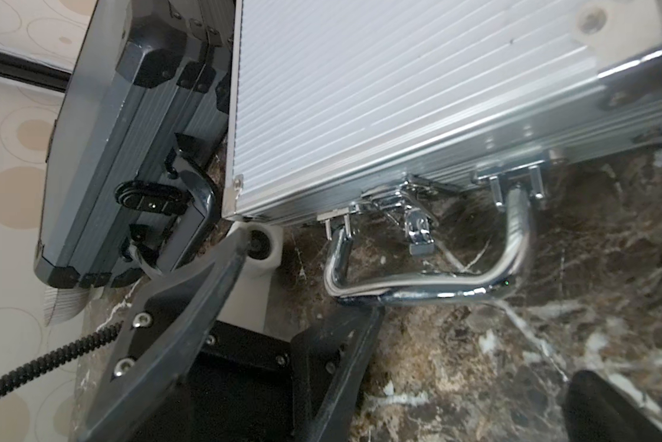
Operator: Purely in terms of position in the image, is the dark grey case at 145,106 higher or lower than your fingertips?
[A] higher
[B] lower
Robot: [A] higher
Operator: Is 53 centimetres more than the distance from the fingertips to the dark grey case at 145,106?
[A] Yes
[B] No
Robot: [A] Yes
